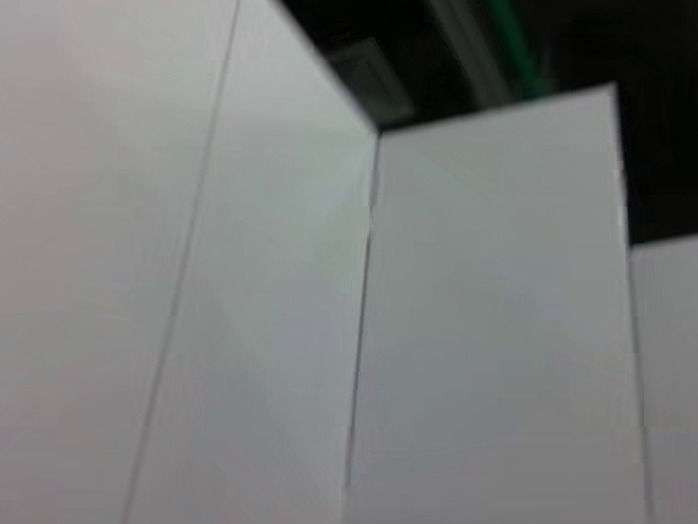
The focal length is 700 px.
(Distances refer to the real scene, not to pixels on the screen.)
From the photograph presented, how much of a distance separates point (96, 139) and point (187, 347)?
0.735ft

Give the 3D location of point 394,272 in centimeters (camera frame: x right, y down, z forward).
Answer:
(7.2, 1.6, 110.2)

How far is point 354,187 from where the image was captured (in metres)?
1.132

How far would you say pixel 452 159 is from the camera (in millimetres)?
1163

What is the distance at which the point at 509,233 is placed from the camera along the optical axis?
1.055 meters

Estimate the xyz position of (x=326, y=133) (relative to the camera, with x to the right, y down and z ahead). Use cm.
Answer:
(-3.5, -19.7, 107.2)

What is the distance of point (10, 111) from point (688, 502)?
1298mm

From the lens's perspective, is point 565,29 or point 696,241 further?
point 565,29

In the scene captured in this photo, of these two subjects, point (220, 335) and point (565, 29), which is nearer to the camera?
point (220, 335)

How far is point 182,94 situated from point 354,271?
1.368 feet

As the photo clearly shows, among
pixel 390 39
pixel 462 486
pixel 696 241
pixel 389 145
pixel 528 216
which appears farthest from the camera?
pixel 390 39

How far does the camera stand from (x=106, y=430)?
61.1 cm

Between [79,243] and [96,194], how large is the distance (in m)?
0.053

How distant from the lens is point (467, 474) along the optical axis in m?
0.911

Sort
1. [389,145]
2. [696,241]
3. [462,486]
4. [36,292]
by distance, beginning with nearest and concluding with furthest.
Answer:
1. [36,292]
2. [462,486]
3. [389,145]
4. [696,241]

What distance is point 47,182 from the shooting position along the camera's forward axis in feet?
1.950

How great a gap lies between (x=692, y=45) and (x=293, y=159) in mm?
2662

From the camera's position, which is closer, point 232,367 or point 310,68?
point 232,367

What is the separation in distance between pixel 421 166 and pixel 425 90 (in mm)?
2086

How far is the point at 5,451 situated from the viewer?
525 millimetres

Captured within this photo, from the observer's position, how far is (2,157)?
1.836 feet

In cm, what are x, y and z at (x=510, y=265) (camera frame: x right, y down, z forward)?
(23.7, 0.5, 102.9)

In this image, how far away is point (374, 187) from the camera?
1.194 meters
